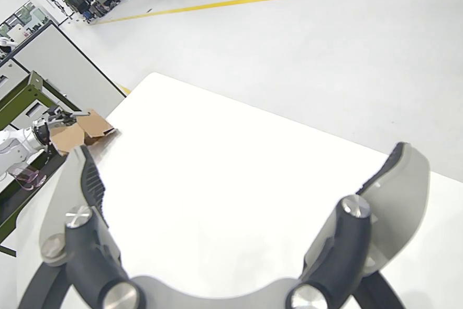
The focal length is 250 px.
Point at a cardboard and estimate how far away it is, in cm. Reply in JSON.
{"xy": [90, 128], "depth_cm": 64.9}
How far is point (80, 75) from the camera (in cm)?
152.6
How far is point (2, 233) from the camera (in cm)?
91.2
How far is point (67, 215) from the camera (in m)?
0.079
